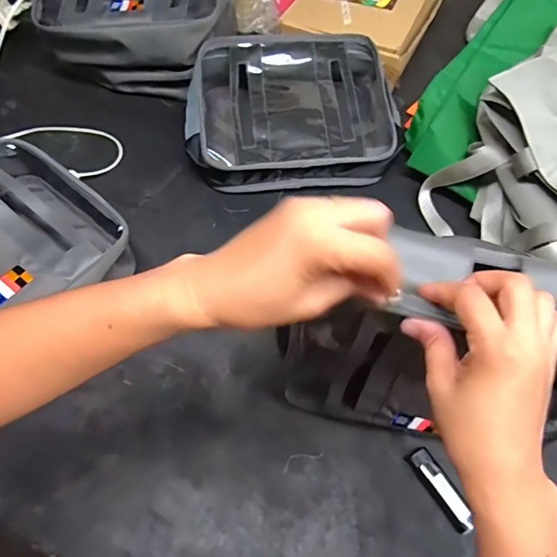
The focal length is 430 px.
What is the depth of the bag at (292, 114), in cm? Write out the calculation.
Edge pixels: (185, 114), (399, 114)
Physical span ≈ 31.2 cm
Span in pixels = 399 - 185 = 214 px
Distance from the camera = focal length · physical span / span in pixels = 430 · 31.2 / 214 = 62.7 cm
